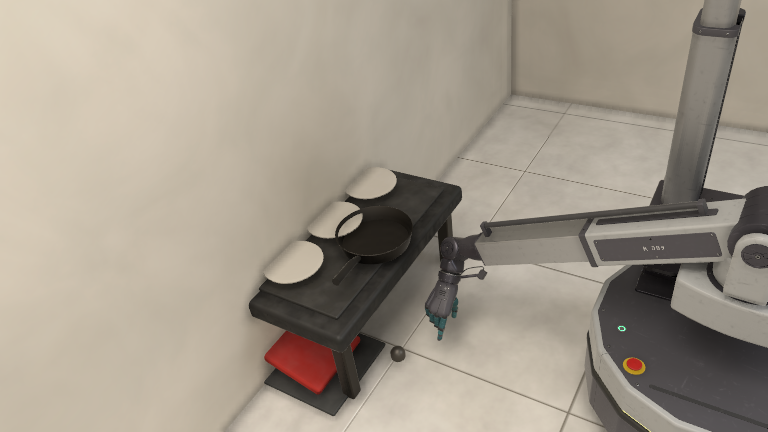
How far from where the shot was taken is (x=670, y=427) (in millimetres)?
1290

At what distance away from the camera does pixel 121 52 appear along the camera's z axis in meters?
1.146

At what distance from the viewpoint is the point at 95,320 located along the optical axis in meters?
1.237

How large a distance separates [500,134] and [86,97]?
1.934 meters

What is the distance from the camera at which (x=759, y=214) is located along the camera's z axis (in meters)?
1.149

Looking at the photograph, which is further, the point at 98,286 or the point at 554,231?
the point at 554,231

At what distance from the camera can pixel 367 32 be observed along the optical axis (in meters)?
1.821

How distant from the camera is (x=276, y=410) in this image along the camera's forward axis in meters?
1.720

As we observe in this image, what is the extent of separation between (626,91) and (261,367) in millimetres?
1953

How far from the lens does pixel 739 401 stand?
4.254ft

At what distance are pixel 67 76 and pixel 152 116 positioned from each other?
19.5 cm

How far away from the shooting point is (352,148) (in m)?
1.900

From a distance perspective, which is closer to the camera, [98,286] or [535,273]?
[98,286]

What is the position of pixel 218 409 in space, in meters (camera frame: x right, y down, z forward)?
(-0.441, 0.515, 1.640)

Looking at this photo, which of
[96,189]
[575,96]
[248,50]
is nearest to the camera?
[96,189]

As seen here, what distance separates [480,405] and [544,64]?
174.2cm

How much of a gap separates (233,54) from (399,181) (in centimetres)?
75.4

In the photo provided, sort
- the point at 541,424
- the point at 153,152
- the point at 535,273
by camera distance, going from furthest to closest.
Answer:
the point at 535,273, the point at 541,424, the point at 153,152

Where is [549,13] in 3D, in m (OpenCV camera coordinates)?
(0.717, -0.878, 2.670)

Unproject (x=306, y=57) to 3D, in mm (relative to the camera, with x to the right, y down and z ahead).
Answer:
(-202, -414, 1608)

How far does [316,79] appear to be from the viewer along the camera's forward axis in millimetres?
1666

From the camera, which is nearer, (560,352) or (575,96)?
(560,352)

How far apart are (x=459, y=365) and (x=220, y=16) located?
111.9cm
